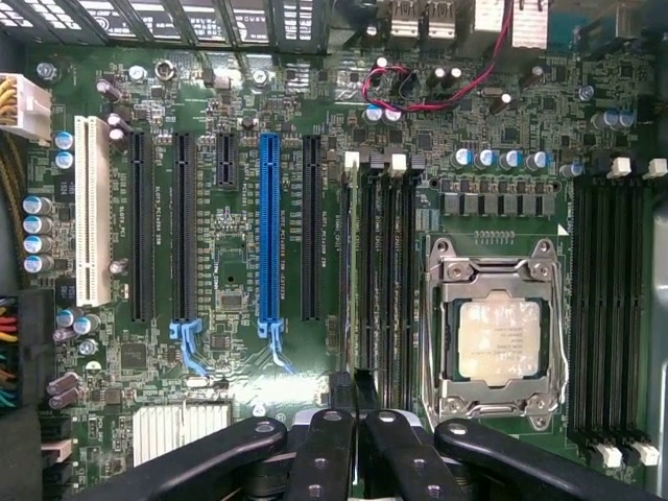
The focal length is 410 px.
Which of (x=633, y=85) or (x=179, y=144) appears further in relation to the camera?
(x=633, y=85)

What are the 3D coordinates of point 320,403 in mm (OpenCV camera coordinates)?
(-6, 75, 209)

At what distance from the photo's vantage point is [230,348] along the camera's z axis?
0.204 metres

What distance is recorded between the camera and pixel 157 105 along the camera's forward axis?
0.198 meters

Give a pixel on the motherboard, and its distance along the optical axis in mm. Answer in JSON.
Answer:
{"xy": [231, 271], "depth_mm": 203}

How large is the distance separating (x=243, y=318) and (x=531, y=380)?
5.98 inches

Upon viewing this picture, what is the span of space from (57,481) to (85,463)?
1.2 centimetres

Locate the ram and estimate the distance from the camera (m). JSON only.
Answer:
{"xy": [354, 271], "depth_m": 0.202}

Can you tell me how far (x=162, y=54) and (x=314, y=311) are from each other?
14.5 centimetres

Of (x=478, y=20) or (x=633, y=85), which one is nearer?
(x=478, y=20)

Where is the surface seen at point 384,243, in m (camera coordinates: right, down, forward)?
(0.026, -0.006, 0.208)

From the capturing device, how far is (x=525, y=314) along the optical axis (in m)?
0.211

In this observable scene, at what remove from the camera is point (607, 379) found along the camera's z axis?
8.66 inches

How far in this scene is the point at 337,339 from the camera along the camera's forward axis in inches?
8.21

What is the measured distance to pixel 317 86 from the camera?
0.205 meters

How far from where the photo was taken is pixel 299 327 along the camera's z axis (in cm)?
20.7

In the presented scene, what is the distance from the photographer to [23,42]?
191mm

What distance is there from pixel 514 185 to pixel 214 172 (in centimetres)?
15.4
